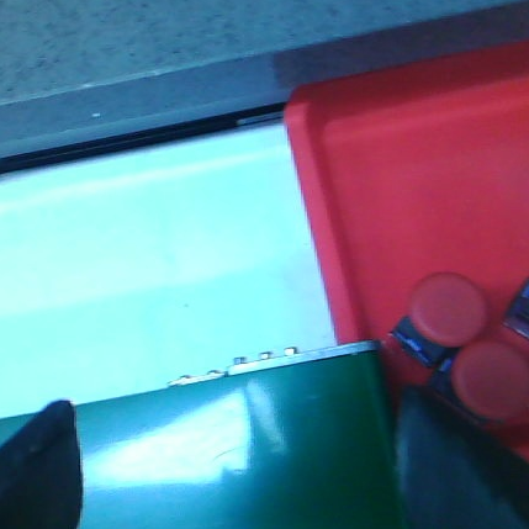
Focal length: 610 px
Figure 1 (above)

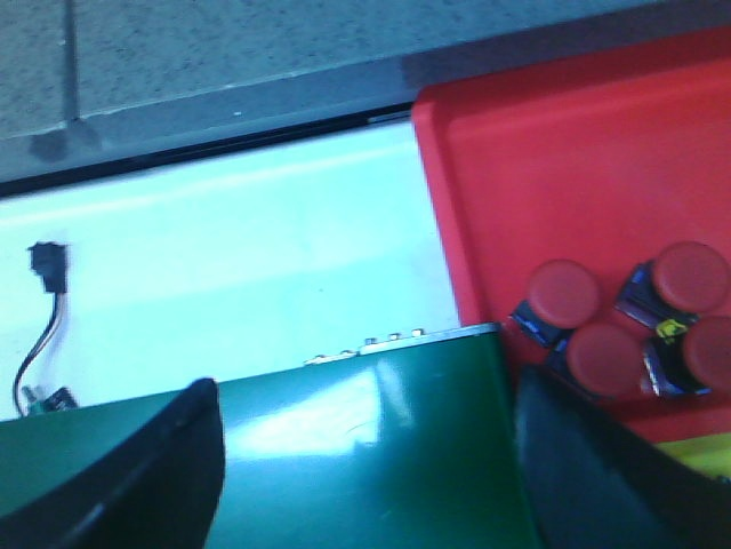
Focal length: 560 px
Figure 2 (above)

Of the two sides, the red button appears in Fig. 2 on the right.
